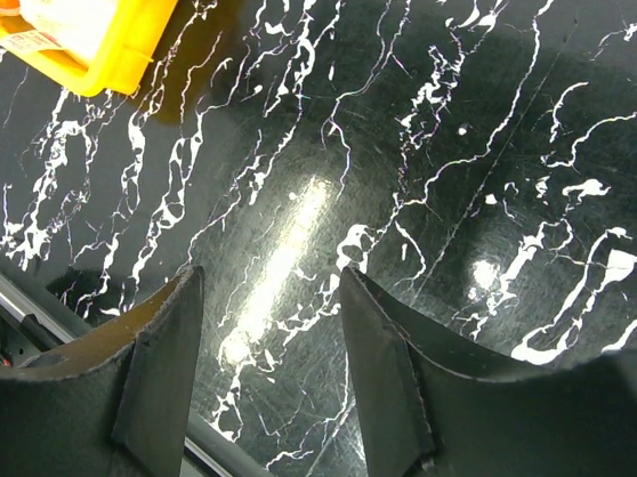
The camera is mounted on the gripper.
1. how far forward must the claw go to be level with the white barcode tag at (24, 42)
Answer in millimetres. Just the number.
268
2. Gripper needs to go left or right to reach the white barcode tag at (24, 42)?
left
